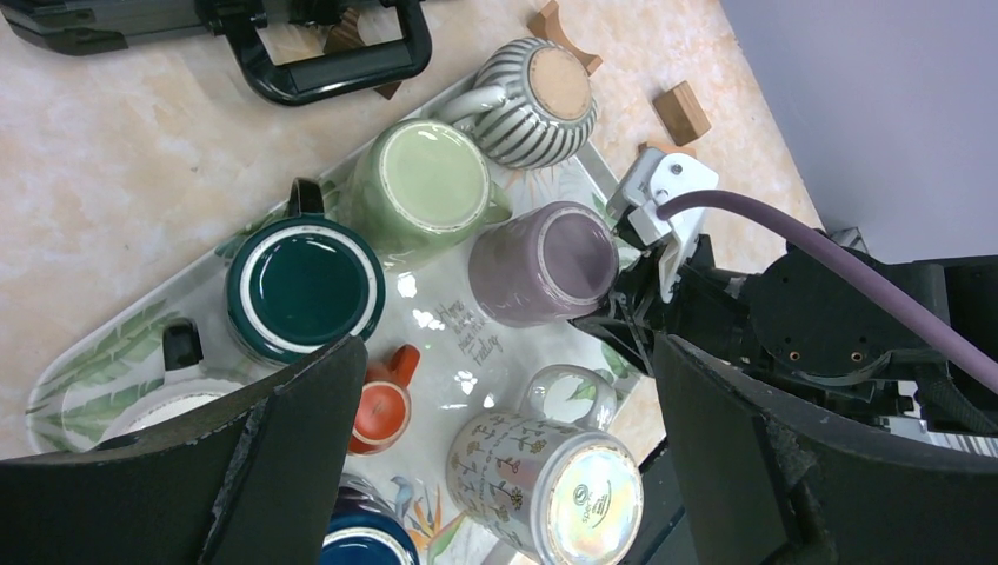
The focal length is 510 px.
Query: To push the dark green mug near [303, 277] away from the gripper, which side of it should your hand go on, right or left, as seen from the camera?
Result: right
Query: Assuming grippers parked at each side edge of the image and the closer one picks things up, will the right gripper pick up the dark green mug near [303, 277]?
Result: no
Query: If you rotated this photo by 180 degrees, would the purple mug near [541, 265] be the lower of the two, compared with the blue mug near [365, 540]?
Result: yes
